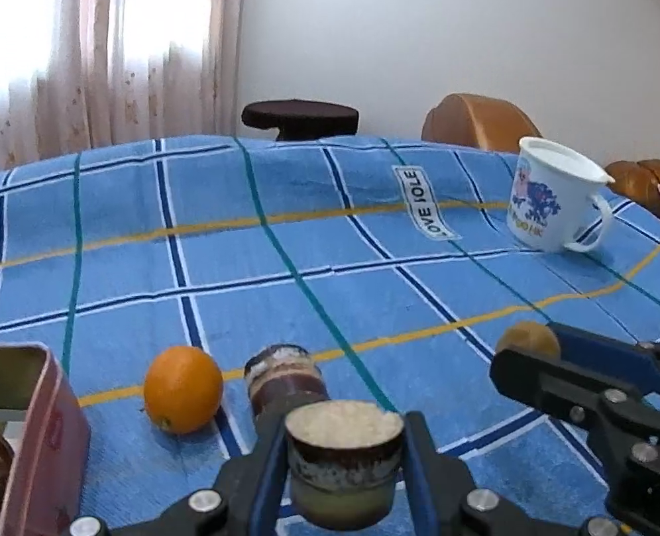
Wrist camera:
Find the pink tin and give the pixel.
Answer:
[45, 465]
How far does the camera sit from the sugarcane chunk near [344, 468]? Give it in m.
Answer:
0.091
